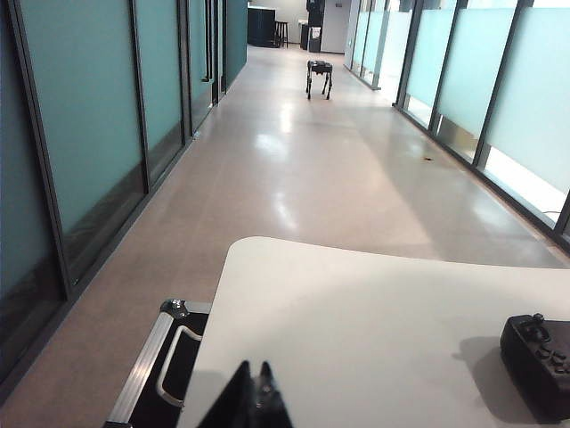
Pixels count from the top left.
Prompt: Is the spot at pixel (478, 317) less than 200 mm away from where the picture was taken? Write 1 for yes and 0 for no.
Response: 0

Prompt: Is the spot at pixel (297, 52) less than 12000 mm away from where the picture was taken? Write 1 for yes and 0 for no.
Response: 1

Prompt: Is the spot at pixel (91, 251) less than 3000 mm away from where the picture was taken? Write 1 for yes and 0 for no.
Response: 1

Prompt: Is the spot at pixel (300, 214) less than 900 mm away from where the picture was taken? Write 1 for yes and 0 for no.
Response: 0

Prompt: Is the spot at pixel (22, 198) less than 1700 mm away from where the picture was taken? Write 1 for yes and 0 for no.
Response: 1

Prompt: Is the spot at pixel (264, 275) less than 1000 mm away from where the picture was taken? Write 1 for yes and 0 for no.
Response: 1

